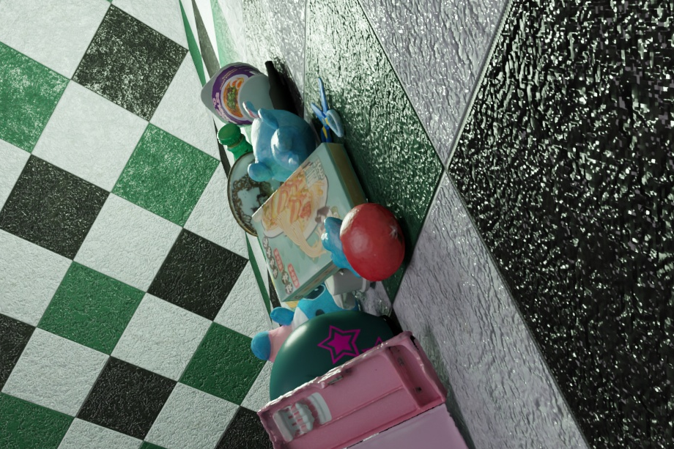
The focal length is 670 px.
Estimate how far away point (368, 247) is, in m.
0.755
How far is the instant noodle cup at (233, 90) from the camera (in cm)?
121.1
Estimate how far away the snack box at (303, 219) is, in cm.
91.7
